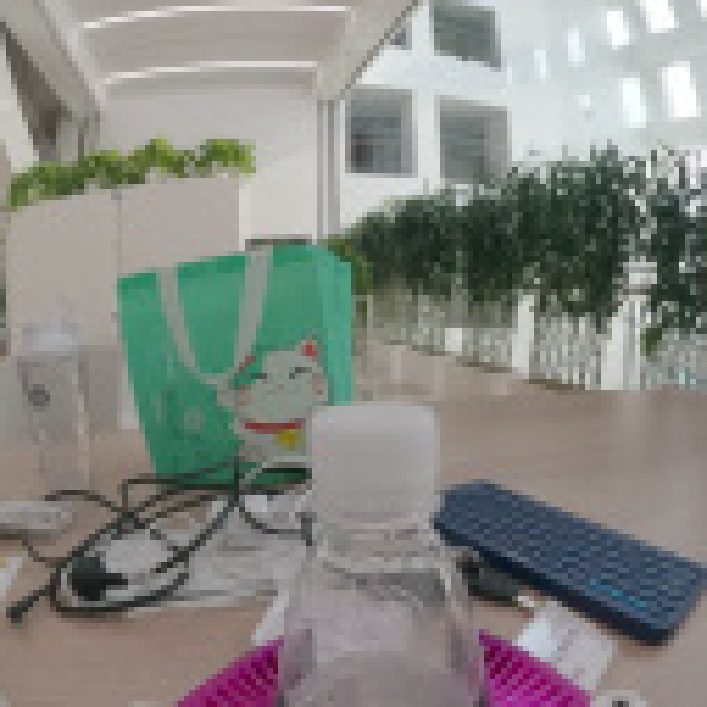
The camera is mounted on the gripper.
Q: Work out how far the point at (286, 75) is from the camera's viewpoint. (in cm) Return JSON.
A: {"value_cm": 664.3}
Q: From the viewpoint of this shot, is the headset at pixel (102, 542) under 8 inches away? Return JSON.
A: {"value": false}
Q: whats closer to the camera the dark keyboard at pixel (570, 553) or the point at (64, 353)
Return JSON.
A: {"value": "dark keyboard at pixel (570, 553)"}
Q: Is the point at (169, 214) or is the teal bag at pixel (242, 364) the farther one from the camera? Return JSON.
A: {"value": "point at (169, 214)"}
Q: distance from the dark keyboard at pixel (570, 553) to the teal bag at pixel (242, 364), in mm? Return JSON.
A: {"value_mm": 350}
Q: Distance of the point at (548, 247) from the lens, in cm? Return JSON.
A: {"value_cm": 274.1}
